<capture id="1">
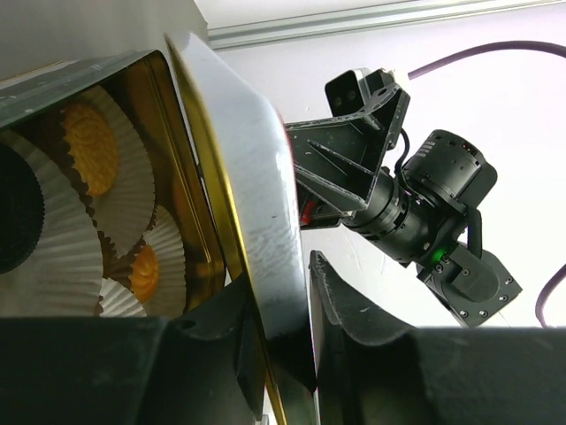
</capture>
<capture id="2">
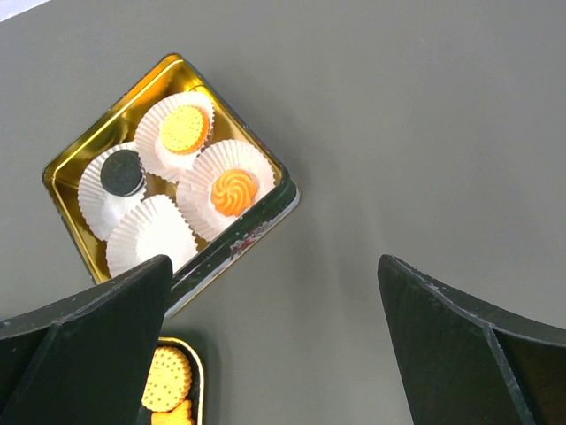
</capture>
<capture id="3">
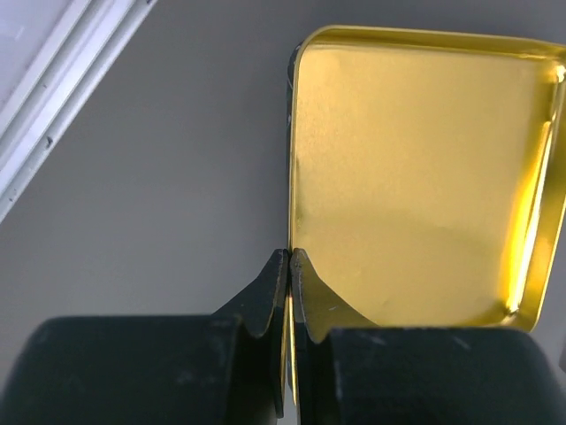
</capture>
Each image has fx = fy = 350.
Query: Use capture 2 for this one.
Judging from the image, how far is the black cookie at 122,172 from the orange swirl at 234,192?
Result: 122 mm
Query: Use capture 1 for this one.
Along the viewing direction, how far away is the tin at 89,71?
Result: 136 mm
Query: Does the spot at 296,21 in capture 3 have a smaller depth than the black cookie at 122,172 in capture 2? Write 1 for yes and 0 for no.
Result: 1
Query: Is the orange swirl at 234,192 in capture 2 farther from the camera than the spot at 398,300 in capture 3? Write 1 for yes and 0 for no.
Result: 1
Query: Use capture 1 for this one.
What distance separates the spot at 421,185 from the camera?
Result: 308 mm
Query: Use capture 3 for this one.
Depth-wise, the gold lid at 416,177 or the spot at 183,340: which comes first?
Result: The spot at 183,340
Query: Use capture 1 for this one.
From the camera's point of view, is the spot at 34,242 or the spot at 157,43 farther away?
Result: The spot at 157,43
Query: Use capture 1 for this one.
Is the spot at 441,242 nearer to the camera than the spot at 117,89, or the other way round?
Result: The spot at 117,89
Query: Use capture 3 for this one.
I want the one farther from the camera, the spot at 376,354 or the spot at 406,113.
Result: The spot at 406,113
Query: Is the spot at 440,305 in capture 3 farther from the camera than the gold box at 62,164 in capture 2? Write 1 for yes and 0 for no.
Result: 0
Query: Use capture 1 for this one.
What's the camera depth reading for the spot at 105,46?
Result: 236 mm
